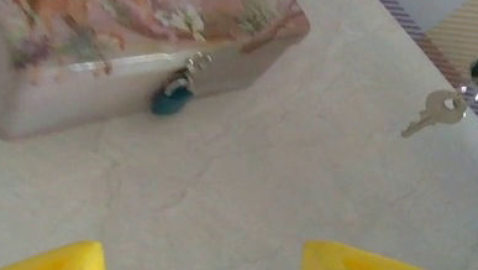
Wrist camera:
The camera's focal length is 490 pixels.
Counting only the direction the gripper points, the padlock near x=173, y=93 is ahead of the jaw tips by 0.241 meters.
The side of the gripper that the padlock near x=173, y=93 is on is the left.
